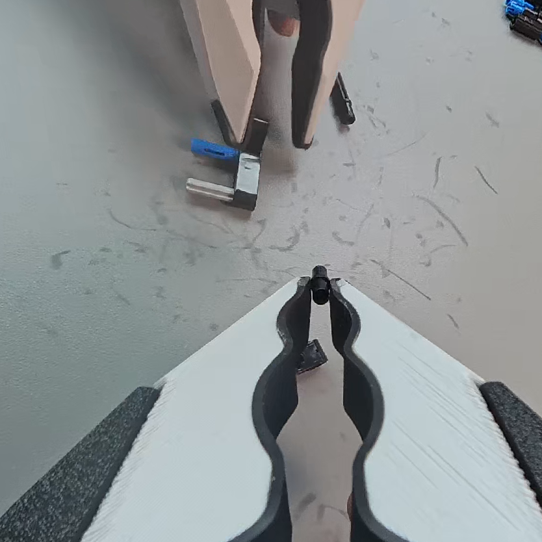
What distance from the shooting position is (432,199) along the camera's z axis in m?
0.21

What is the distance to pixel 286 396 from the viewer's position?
0.10 m

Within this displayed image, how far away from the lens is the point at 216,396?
0.304 feet

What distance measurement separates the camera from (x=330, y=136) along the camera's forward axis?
0.21 m

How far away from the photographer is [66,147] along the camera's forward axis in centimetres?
18.2

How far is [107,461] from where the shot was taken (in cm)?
8.0

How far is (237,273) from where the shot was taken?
0.18 meters

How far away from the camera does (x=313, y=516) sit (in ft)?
0.48

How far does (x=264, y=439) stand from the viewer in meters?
0.08
